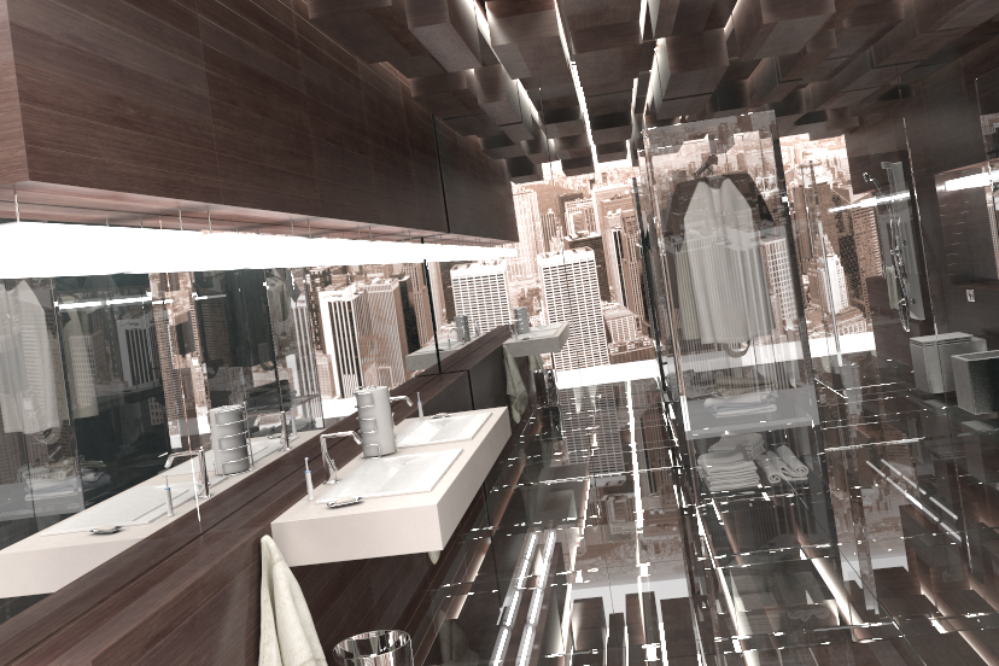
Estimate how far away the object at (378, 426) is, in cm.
404.2
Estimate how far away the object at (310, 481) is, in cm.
333.2
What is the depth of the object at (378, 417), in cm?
403.5
